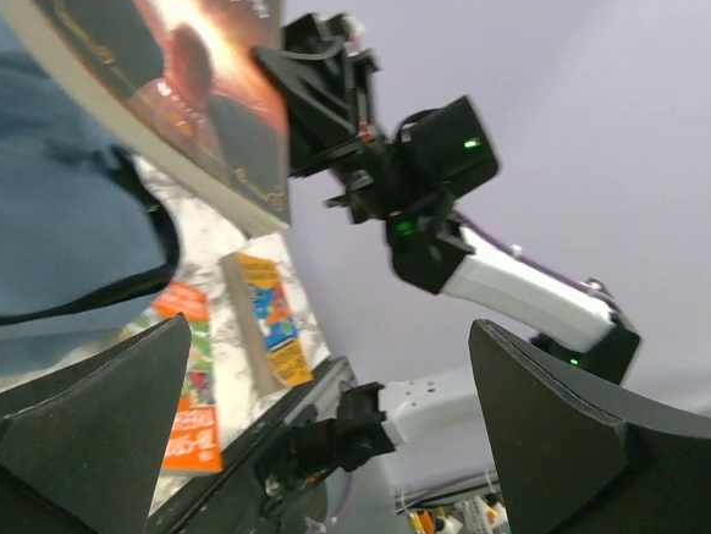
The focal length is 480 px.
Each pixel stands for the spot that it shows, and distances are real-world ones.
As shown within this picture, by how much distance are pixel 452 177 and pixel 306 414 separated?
0.462 meters

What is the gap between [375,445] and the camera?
0.585 m

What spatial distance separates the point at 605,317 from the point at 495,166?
211mm

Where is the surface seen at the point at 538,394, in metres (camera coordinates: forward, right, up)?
(0.098, 0.037, -0.026)

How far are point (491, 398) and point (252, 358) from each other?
1.792 ft

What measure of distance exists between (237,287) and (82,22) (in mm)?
530

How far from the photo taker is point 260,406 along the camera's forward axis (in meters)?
0.624

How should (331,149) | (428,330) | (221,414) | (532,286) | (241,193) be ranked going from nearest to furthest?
1. (241,193)
2. (331,149)
3. (532,286)
4. (221,414)
5. (428,330)

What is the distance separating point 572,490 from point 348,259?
83.4cm

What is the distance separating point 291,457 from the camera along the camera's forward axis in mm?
622

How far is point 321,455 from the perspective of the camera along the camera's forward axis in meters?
0.612

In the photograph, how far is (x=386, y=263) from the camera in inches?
35.57

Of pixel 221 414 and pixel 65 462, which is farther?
pixel 221 414

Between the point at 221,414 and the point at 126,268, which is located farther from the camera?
the point at 221,414

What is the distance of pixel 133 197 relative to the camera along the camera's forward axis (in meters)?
0.451

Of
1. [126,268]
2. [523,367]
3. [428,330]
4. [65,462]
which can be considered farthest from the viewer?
[428,330]

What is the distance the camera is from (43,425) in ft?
0.255

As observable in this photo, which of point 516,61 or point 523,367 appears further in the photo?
point 516,61

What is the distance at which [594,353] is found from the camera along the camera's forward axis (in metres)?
0.488

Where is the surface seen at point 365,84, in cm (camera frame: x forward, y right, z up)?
(35.5, 0.8, 13.5)

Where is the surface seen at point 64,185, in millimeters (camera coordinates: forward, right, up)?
(407, -252, 71)

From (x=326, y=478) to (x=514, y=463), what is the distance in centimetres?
62.6

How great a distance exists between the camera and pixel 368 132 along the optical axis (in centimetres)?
32.8
